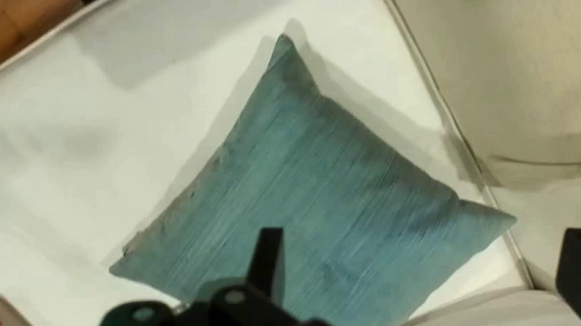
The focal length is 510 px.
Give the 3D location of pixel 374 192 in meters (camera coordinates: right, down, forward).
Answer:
(0.098, 0.034, 0.586)

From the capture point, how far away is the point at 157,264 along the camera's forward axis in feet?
2.078

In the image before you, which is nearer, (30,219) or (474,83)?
(474,83)

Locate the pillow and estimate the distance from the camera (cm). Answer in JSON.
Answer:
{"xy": [334, 192], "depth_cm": 58.2}

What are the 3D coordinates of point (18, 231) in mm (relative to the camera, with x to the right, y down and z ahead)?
(-369, 94, 717)

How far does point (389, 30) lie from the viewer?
67.6 cm

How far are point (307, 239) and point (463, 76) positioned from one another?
0.282m

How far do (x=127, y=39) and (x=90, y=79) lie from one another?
0.069 meters

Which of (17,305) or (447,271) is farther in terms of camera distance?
(17,305)

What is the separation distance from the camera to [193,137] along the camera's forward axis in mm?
689

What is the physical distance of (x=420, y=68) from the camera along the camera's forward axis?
0.696 meters

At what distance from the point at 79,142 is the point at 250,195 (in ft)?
0.836

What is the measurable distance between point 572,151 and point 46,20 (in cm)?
102.3

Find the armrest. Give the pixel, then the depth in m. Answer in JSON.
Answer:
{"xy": [555, 46], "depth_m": 0.514}

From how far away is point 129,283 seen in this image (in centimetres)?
74.6

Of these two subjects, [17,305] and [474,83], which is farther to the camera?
[17,305]

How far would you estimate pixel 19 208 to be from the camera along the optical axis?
706mm

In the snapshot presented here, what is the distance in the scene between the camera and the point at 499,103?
601mm

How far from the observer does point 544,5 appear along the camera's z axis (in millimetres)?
502
